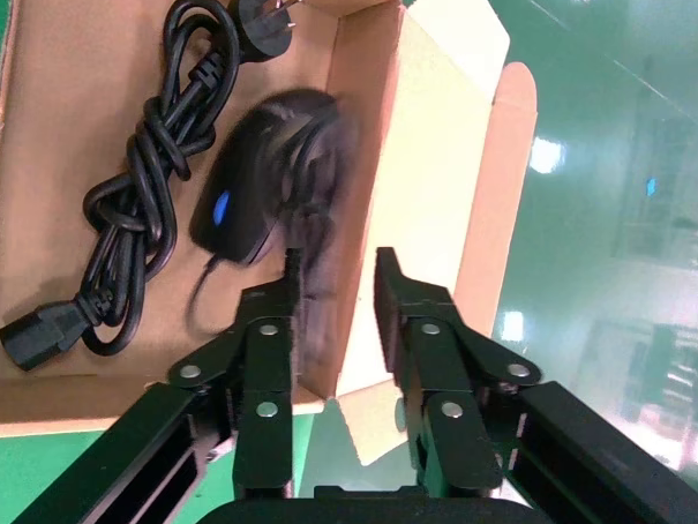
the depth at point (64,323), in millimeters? 218 mm
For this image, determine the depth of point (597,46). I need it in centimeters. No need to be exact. 50 cm
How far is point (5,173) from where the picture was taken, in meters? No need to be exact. 0.20 m
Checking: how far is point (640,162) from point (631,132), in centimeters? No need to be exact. 4 cm
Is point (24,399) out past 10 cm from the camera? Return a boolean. true
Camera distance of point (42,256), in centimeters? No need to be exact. 21 cm
